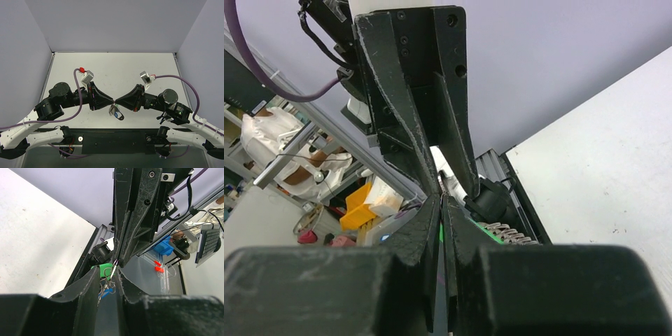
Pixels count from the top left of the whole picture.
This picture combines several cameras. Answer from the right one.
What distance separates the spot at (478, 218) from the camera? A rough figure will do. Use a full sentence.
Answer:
The distance from the camera to the spot at (478, 218) comes out to 55 cm.
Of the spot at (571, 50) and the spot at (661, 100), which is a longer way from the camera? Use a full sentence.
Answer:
Out of the spot at (571, 50) and the spot at (661, 100), the one further from the camera is the spot at (571, 50).
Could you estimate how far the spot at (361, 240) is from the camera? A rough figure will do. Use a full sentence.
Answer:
From where the picture was taken, the spot at (361, 240) is about 98 cm away.
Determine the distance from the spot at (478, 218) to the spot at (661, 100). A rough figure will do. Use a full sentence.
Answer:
The segment joining the spot at (478, 218) and the spot at (661, 100) has a length of 47 cm.
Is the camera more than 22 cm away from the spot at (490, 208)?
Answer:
yes
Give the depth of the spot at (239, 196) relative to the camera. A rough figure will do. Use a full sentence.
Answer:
The spot at (239, 196) is at a depth of 244 cm.
